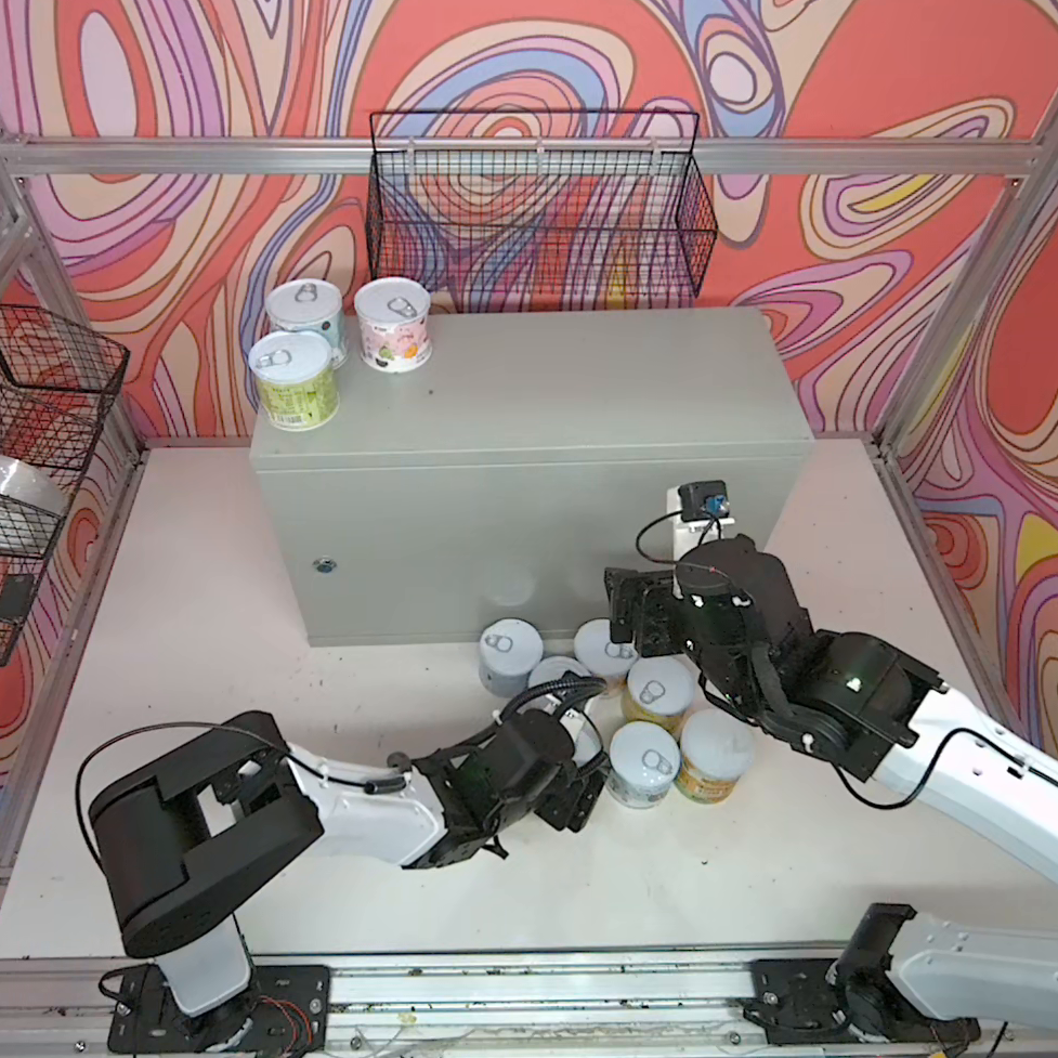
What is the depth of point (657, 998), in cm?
76.7
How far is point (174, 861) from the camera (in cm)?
45.6
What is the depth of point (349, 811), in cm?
52.8
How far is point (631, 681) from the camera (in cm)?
91.2
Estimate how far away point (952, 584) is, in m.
1.130
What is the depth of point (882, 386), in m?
1.225
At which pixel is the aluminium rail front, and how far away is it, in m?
(447, 1011), 0.762 m
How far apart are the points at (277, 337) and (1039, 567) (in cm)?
91.9
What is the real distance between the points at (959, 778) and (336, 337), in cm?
62.7
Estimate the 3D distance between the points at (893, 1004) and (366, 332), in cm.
74.5
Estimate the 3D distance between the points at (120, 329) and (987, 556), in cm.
122.3
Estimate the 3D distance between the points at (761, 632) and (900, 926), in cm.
33.8
